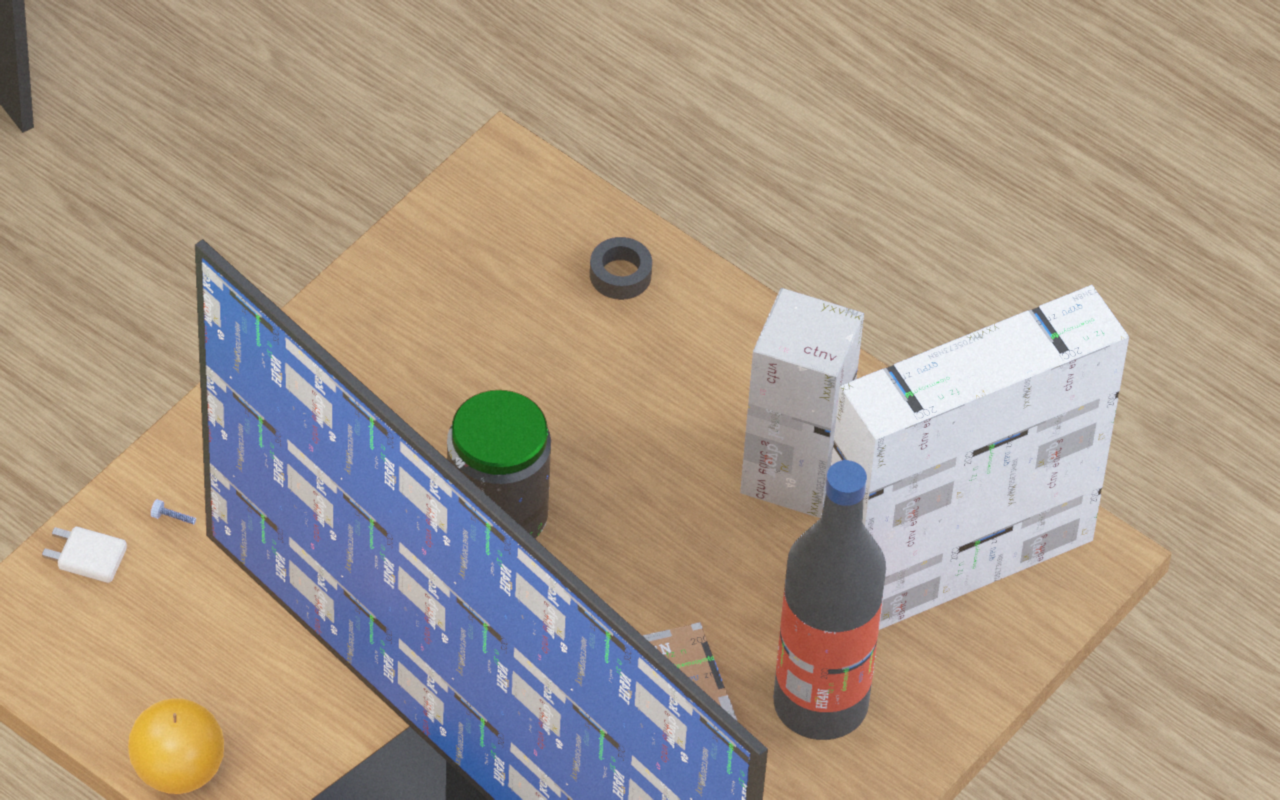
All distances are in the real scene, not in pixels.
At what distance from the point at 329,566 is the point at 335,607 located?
0.156 feet

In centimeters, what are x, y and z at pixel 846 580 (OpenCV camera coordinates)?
(15.7, 13.7, 426.5)

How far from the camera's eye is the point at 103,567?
4.481 meters

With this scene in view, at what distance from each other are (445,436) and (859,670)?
1.438 feet

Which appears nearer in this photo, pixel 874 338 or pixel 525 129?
pixel 525 129

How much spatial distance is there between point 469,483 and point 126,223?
1.941 meters

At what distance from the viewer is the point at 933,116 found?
5.979m

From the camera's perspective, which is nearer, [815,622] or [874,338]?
[815,622]

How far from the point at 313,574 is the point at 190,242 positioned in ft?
5.315

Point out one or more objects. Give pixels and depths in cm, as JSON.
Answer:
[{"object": "jar", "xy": [505, 453], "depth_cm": 443.1}]

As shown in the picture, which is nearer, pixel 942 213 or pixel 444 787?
pixel 444 787

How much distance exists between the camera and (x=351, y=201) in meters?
5.880

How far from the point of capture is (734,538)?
14.888 ft

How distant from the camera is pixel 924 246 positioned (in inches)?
231.23

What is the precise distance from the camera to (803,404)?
4443 millimetres

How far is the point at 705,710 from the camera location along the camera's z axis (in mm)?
3870

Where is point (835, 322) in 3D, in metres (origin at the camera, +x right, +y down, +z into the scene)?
(0.154, -0.061, 4.432)

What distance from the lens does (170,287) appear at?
19.037ft
